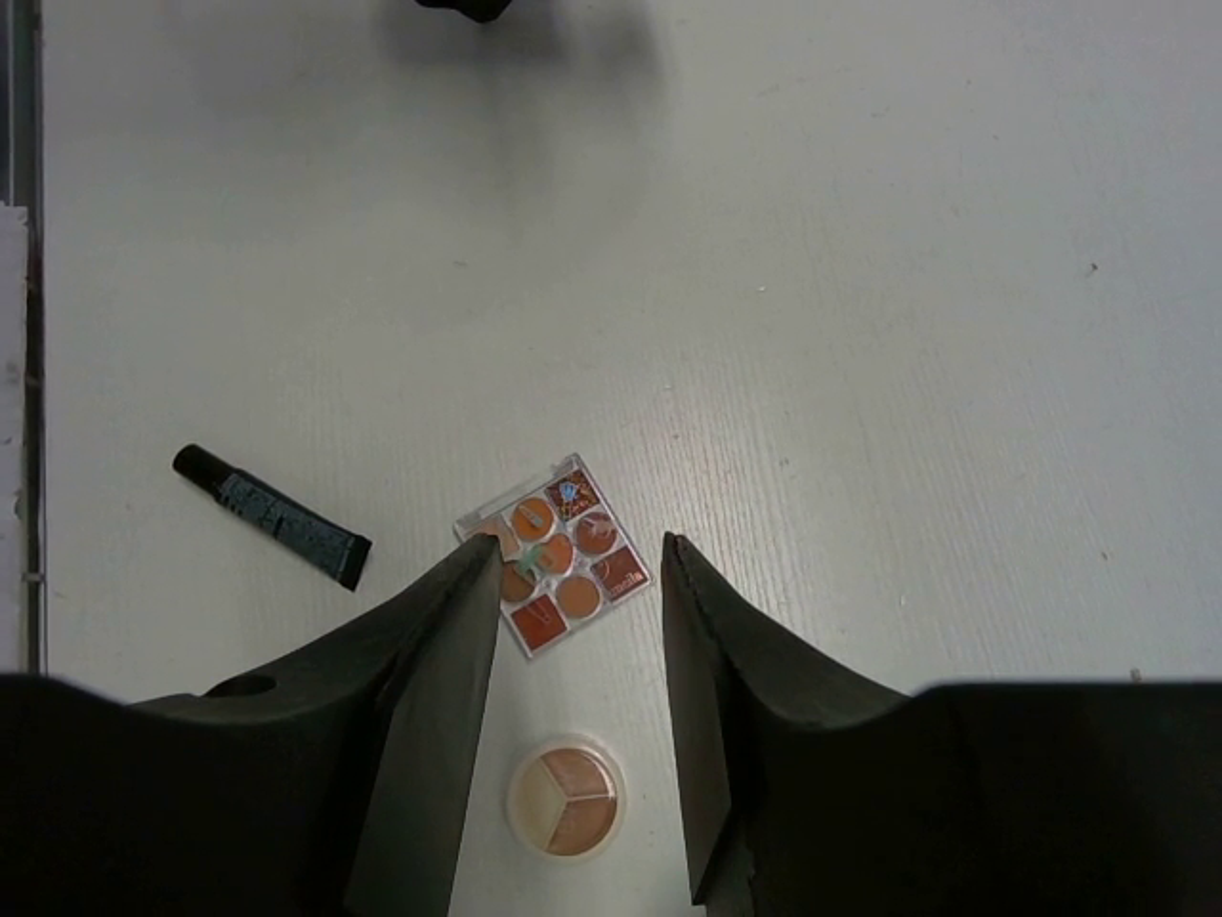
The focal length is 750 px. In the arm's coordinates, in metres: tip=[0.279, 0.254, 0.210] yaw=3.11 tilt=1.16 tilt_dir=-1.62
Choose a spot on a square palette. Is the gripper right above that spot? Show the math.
Square palette: at (575, 564)
Where the gripper would land: (571, 624)
Gap right in the image ≈ 0.001 m
Gap up in the image ≈ 0.026 m
Image right, in the arm's axes = (cos(yaw), sin(yaw)) = (cos(3.11), sin(3.11)) = (-1.000, 0.032)
Image up, in the arm's axes = (-sin(yaw), cos(yaw)) = (-0.032, -1.000)
Move = gap right × image right + gap up × image up = 0.001 × (-1.000, 0.032) + 0.026 × (-0.032, -1.000) = (-0.002, -0.026) m
New position = tip + move = (0.279, 0.254) + (-0.002, -0.026) = (0.277, 0.228) m
Length of the move = √((-0.002)² + (-0.026)²) = 0.026 m
Lined up (within 0.02 m)? 0.026 ≥ 0.02, so no
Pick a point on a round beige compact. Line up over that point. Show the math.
Round beige compact: at (566, 791)
Where the gripper would land: (571, 624)
Gap right in the image ≈ -0.001 m
Gap up in the image ≈ -0.069 m
Image right, in the arm's axes = (cos(yaw), sin(yaw)) = (cos(3.11), sin(3.11)) = (-1.000, 0.032)
Image up, in the arm's axes = (-sin(yaw), cos(yaw)) = (-0.032, -1.000)
Move = gap right × image right + gap up × image up = -0.001 × (-1.000, 0.032) + (-0.069) × (-0.032, -1.000) = (0.003, 0.069) m
New position = tip + move = (0.279, 0.254) + (0.003, 0.069) = (0.282, 0.323) m
Length of the move = √(0.003² + 0.069²) = 0.069 m
Lined up already (within 0.02 m)? 0.069 ≥ 0.02, so no
